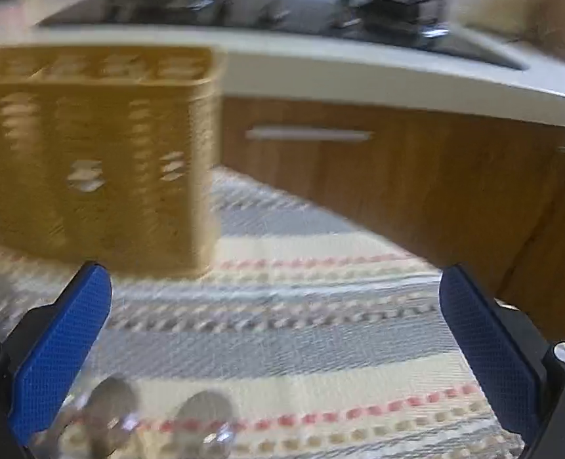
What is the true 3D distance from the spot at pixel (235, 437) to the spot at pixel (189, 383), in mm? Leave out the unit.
46
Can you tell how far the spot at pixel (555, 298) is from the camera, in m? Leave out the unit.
0.741
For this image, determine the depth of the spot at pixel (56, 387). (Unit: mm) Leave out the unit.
76
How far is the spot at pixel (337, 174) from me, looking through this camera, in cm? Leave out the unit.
47.4
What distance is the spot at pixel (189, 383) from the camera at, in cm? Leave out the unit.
23.7
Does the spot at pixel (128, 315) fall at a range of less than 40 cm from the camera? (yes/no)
yes
